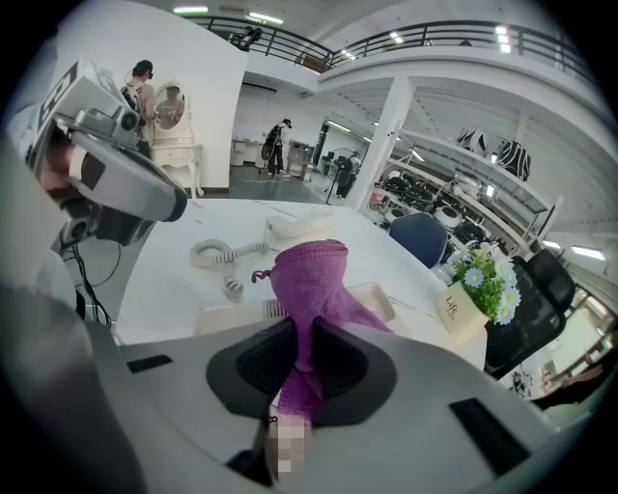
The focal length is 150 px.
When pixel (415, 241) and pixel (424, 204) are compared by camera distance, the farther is pixel (424, 204).
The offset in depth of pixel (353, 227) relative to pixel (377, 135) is -43.6 inches.
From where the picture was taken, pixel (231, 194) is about 87.8 inches away.
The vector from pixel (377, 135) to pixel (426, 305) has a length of 87.2 inches.
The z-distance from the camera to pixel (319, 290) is 4.0 inches.
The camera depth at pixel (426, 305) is 10.1 inches.
